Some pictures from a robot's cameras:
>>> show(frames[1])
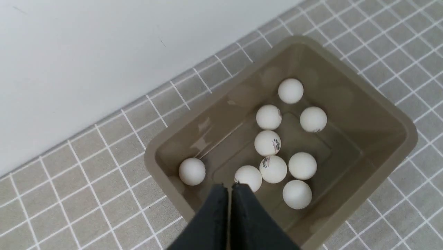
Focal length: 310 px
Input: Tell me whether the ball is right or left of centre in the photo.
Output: Right.
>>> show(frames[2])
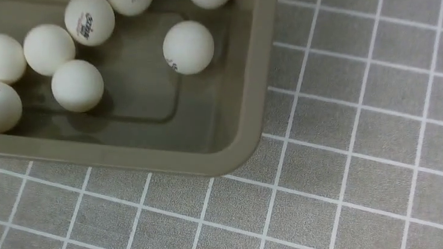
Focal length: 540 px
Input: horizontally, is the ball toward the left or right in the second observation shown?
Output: Left.
